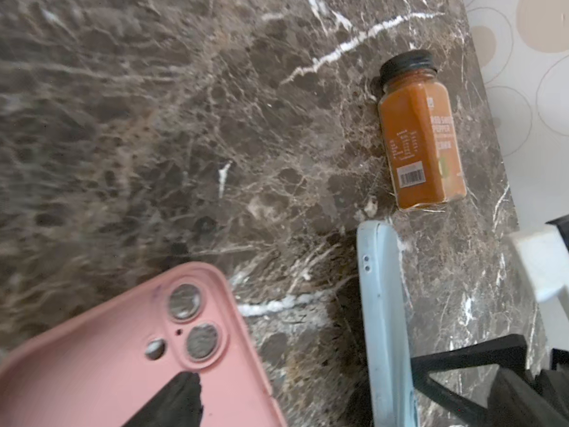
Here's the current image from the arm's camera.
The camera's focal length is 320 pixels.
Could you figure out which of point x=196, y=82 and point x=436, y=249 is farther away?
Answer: point x=436, y=249
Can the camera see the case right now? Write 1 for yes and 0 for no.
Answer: 1
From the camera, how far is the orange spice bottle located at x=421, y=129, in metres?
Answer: 0.212 m
